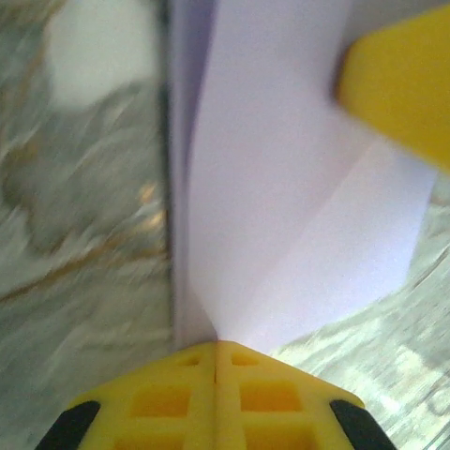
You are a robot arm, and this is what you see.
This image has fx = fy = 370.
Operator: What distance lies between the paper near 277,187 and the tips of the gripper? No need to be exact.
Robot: 5 centimetres.
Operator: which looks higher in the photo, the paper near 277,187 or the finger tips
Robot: The paper near 277,187 is higher in the photo.
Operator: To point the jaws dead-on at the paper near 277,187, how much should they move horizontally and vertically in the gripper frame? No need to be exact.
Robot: Right by 1 centimetre, up by 4 centimetres.
